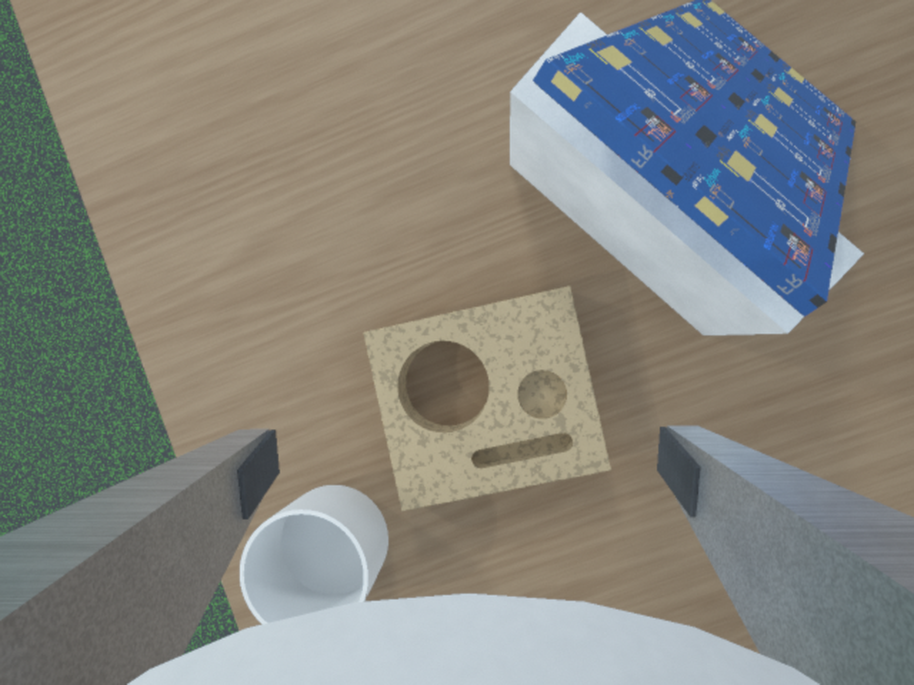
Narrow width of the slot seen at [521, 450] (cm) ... 0.9
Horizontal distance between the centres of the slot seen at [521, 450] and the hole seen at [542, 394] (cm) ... 2.9
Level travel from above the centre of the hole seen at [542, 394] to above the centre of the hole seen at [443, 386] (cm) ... 4.9
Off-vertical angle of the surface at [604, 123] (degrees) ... 48
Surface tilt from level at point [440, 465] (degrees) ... 0
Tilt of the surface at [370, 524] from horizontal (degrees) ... 89
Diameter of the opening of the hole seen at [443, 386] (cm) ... 4.6
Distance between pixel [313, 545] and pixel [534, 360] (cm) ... 15.5
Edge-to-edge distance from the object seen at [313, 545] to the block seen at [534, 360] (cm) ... 1.7
